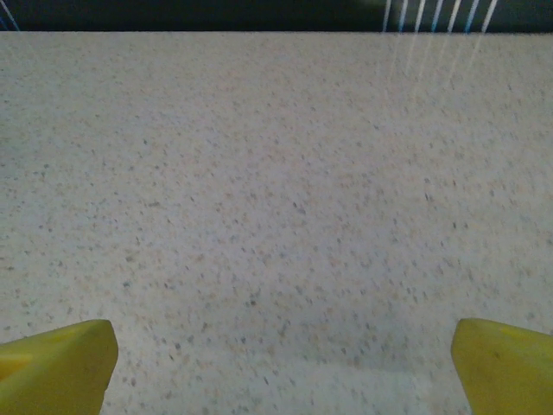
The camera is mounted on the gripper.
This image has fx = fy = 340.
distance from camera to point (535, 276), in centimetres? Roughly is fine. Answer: roughly 18 cm
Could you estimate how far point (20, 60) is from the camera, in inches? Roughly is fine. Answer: roughly 16 in
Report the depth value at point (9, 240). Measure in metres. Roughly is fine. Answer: roughly 0.22 m
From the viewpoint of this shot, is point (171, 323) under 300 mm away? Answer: yes
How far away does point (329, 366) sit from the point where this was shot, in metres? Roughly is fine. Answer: roughly 0.16 m
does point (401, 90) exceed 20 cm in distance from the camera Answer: yes
